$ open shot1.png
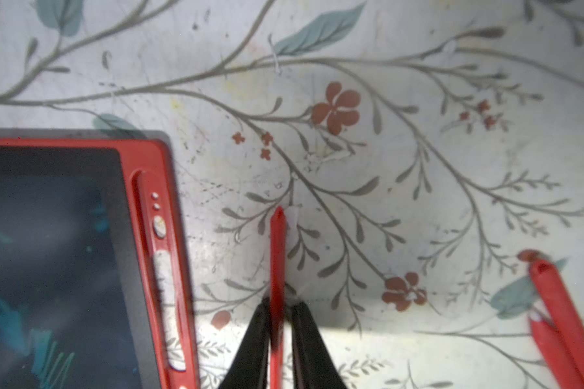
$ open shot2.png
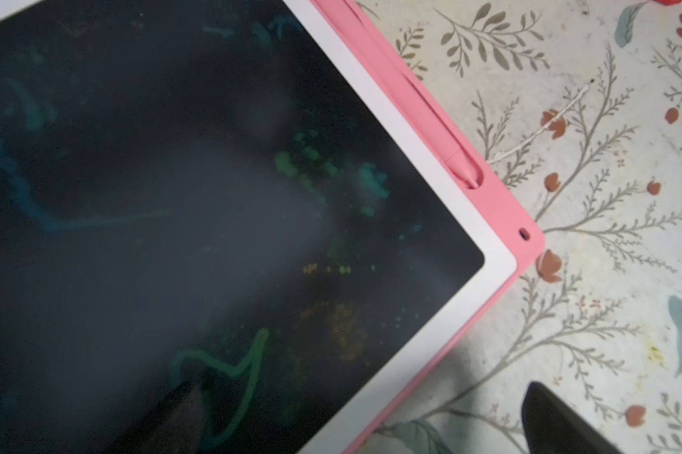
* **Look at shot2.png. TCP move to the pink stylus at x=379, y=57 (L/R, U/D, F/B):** 0.8 centimetres right, 8.0 centimetres up and 8.0 centimetres forward.
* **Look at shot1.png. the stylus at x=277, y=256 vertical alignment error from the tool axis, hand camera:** 2.8 centimetres up.
